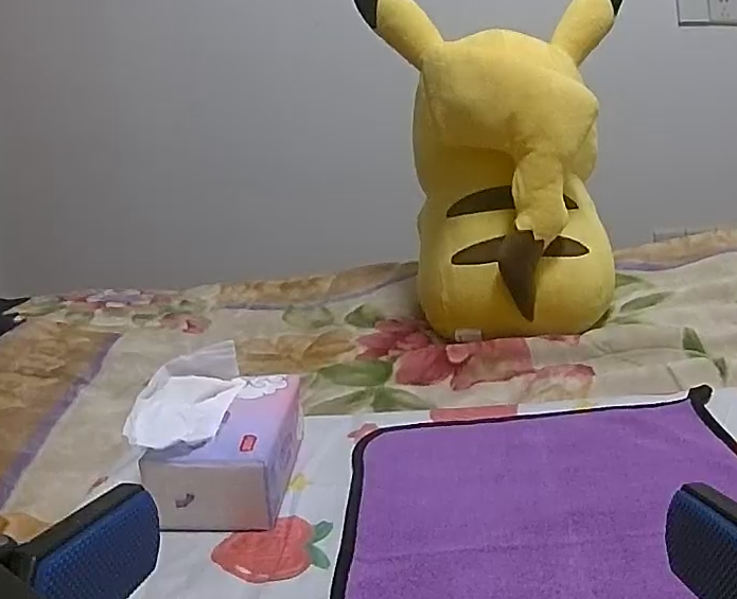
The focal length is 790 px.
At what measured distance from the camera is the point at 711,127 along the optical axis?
1.795m

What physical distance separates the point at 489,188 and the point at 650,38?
1145 millimetres

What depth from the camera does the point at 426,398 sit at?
2.501 ft

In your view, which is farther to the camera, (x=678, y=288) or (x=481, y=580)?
(x=678, y=288)

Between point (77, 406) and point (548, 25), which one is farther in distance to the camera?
point (548, 25)

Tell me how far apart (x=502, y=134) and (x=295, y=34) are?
3.641 ft

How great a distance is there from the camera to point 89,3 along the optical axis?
1773mm

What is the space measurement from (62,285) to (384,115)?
95.0cm

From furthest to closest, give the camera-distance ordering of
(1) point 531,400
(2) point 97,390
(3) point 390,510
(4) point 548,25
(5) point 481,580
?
(4) point 548,25 → (2) point 97,390 → (1) point 531,400 → (3) point 390,510 → (5) point 481,580

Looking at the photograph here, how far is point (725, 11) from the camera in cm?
171.1

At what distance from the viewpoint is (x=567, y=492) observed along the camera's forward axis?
51.9 centimetres

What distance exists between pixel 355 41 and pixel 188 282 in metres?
0.724

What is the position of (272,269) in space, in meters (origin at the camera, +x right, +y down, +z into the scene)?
(-0.239, -0.073, 1.946)

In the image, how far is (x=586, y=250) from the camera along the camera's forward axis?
0.874m

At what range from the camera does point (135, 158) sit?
1.880 m

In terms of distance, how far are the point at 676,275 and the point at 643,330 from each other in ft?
0.763

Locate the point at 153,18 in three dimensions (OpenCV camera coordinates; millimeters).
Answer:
(-529, -679, 1781)

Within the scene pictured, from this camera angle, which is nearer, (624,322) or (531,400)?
(531,400)

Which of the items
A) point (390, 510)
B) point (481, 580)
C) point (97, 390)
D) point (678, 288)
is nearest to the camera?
point (481, 580)

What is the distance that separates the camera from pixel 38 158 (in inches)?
74.37

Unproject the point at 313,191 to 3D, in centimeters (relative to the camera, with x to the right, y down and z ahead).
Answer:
(-13.4, -26.0, 188.6)

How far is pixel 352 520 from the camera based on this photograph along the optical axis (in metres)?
0.514

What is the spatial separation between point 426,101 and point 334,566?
56.2cm
